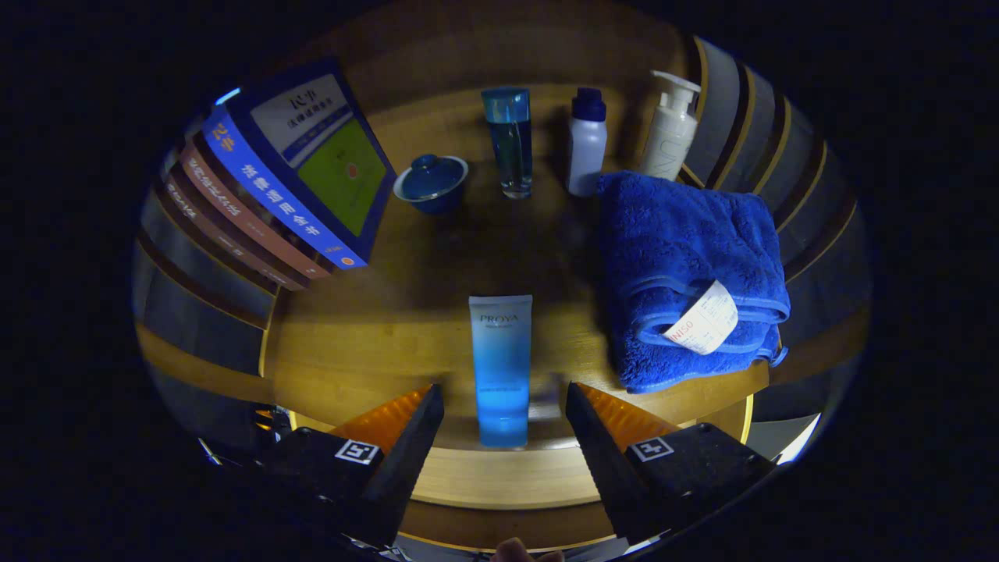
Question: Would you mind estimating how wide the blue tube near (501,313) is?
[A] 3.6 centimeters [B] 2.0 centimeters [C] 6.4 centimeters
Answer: A

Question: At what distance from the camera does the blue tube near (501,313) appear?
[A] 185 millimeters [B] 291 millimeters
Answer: A

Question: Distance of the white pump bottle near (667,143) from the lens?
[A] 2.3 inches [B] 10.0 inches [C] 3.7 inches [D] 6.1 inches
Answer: D

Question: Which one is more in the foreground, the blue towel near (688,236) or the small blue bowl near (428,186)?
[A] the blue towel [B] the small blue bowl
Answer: A

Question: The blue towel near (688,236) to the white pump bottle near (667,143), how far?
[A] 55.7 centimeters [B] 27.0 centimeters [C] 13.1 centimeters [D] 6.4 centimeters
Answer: C

